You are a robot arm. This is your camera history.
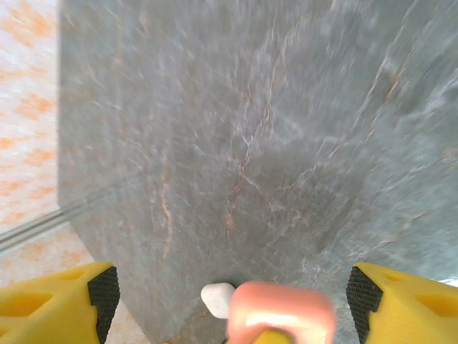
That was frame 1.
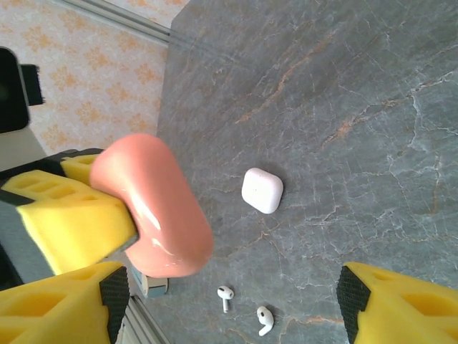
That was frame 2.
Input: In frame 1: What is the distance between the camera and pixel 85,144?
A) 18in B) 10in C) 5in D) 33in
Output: A) 18in
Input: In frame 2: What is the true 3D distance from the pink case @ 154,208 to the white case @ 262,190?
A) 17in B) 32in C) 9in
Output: C) 9in
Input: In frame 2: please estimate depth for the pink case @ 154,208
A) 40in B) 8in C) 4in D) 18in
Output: C) 4in
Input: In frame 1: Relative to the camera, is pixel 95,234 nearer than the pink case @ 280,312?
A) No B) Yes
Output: A) No
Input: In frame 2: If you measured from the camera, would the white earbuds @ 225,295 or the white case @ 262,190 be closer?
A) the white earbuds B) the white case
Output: B) the white case
